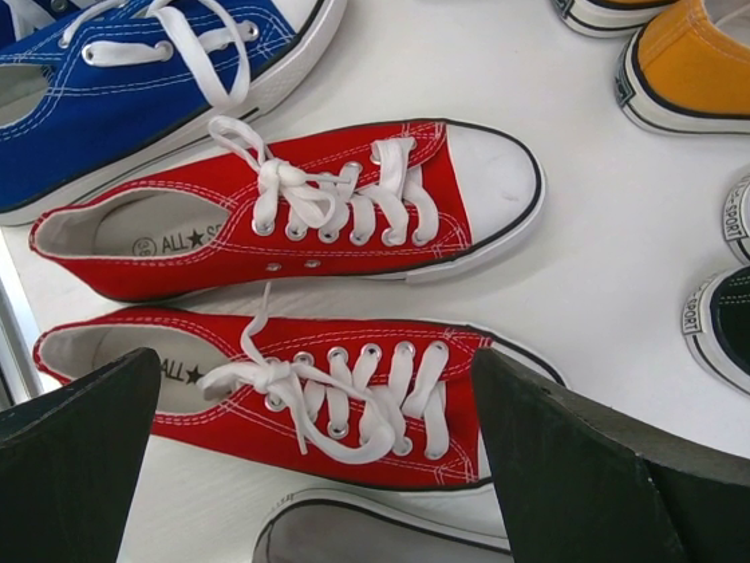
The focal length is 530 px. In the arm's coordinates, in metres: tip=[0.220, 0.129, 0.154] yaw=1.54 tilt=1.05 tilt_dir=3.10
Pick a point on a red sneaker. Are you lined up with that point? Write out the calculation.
Red sneaker: pixel (417, 199)
Spot straight below the gripper: (311, 372)
Gap right in the image: about 0.049 m
Gap up in the image: about 0.084 m
Image right, in the arm's axes = (cos(yaw), sin(yaw)) = (cos(1.54), sin(1.54)) = (0.031, 1.000)
Image up, in the arm's axes = (-sin(yaw), cos(yaw)) = (-1.000, 0.031)
Move = gap right * image right + gap up * image up = 0.049 * (0.031, 1.000) + 0.084 * (-1.000, 0.031) = (-0.082, 0.052) m
Goal = tip + move = (0.220, 0.129) + (-0.082, 0.052) = (0.138, 0.181) m
Length of the move = sqrt((-0.082)^2 + 0.052^2) = 0.097 m
Lined up (within 0.02 m)? 0.097 >= 0.02, so no
